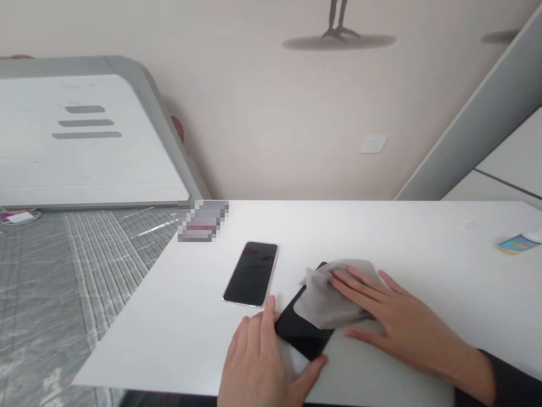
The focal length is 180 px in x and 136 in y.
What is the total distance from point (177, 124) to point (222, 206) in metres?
0.480

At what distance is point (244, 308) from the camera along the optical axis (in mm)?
275

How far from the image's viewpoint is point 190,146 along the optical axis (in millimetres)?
731

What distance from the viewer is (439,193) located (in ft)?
2.446

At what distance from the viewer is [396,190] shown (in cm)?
87.1

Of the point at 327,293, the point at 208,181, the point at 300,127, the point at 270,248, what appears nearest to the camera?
the point at 327,293

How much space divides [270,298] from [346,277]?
0.133 m

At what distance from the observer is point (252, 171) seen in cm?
81.2

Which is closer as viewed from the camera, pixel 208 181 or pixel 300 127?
pixel 300 127

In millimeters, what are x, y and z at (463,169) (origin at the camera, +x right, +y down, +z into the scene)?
(717, -166, 659)

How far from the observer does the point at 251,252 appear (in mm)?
360

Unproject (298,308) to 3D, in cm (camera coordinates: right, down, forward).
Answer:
(4.1, 21.1, 26.6)

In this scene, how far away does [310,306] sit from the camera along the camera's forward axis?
0.265 metres

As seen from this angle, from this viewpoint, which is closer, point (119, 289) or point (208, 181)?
point (119, 289)

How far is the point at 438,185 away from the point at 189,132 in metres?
1.048

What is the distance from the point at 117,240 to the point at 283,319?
687 millimetres

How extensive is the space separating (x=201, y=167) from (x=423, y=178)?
96.5 centimetres

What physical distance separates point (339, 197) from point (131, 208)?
3.171ft

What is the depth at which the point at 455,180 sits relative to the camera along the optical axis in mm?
693

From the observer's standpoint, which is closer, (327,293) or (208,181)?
(327,293)

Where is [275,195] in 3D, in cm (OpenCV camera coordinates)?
(2.0, -5.0, 88.3)

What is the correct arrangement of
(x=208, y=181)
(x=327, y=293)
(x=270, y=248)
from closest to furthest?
(x=327, y=293) → (x=270, y=248) → (x=208, y=181)

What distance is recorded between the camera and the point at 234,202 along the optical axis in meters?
0.509
